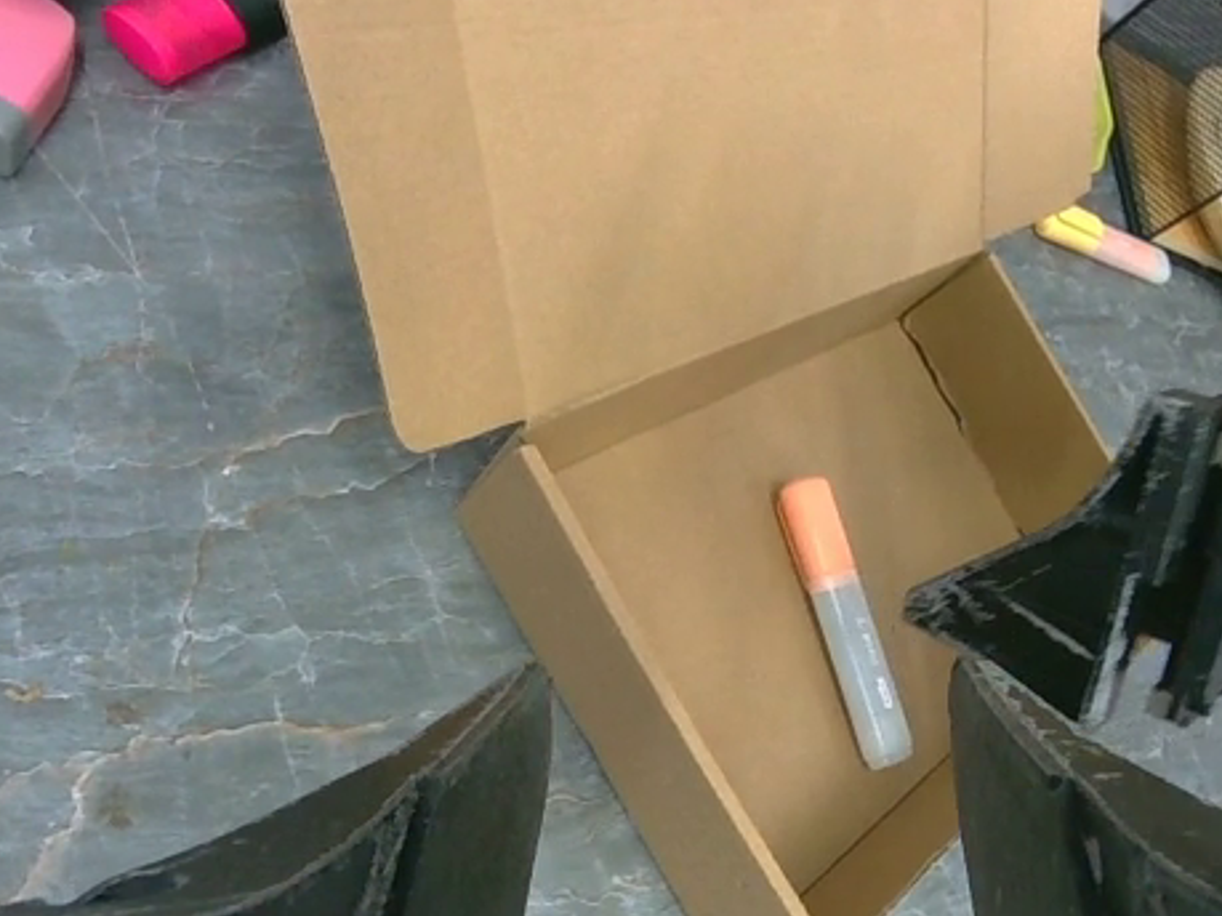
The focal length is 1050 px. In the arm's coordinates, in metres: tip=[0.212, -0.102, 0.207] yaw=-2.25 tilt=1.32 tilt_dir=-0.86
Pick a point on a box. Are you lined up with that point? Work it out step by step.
Box: at (677, 169)
Spot straight below the gripper: (367, 832)
Offset right in the picture: about 0.041 m
Offset up in the picture: about 0.191 m
Picture right, in the arm's axes = (cos(yaw), sin(yaw)) = (cos(-2.25), sin(-2.25)) = (-0.628, -0.778)
Picture up, in the arm's axes = (-sin(yaw), cos(yaw)) = (0.778, -0.628)
Move = offset right * picture right + offset up * picture up = 0.041 * (-0.628, -0.778) + 0.191 * (0.778, -0.628) = (0.123, -0.152) m
Target = tip + move = (0.212, -0.102) + (0.123, -0.152) = (0.335, -0.254) m
Length of the move = sqrt(0.123^2 + (-0.152)^2) = 0.196 m
Lined up (within 0.02 m)? 0.196 >= 0.02, so no
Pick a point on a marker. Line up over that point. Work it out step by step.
Marker: at (808, 507)
Spot straight below the gripper: (367, 832)
Offset right in the picture: about 0.147 m
Offset up in the picture: about 0.134 m
Picture right, in the arm's axes = (cos(yaw), sin(yaw)) = (cos(-2.25), sin(-2.25)) = (-0.628, -0.778)
Picture up, in the arm's axes = (-sin(yaw), cos(yaw)) = (0.778, -0.628)
Move = offset right * picture right + offset up * picture up = 0.147 * (-0.628, -0.778) + 0.134 * (0.778, -0.628) = (0.012, -0.199) m
Target = tip + move = (0.212, -0.102) + (0.012, -0.199) = (0.224, -0.301) m
Length of the move = sqrt(0.012^2 + (-0.199)^2) = 0.199 m
Lined up before moving (within 0.02 m)? 0.199 >= 0.02, so no
